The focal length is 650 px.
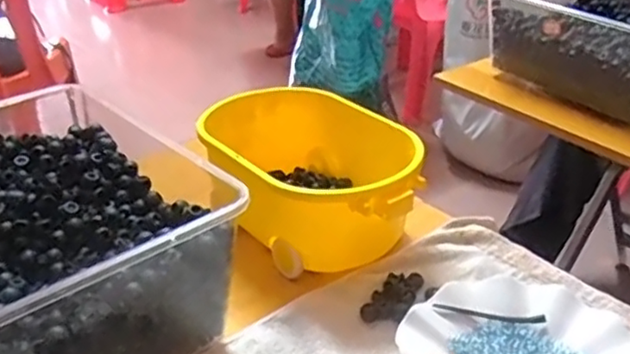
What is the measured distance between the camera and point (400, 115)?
6.694 ft

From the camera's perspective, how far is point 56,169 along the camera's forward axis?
0.57 meters

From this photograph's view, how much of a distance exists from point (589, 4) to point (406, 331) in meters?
0.79

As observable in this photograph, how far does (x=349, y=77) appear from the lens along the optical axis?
171.7 cm

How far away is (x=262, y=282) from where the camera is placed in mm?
609

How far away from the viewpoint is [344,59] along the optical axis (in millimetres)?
1693

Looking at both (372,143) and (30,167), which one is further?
(372,143)

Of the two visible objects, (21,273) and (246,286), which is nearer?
(21,273)

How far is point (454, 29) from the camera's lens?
1.61m

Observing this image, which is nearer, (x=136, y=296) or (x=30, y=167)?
(x=136, y=296)

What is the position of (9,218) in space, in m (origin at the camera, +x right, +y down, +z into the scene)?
(-0.252, 0.034, 0.538)

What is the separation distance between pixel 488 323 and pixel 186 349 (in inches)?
9.58

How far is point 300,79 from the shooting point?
1.85 meters

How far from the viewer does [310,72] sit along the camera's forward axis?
5.910 feet

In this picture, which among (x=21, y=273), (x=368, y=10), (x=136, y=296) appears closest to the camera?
(x=136, y=296)

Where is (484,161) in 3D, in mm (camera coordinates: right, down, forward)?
(439, -41, 1690)

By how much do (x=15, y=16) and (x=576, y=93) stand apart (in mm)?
1198

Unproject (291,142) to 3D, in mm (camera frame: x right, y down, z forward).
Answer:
(-27, -38, 735)

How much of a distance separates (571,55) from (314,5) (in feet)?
3.10

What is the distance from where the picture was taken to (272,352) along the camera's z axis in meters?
0.53

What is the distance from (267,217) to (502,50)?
23.05 inches

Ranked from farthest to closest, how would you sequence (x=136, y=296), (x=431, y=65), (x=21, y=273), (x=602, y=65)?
(x=431, y=65) > (x=602, y=65) > (x=21, y=273) > (x=136, y=296)

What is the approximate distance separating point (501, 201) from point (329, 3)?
26.31 inches
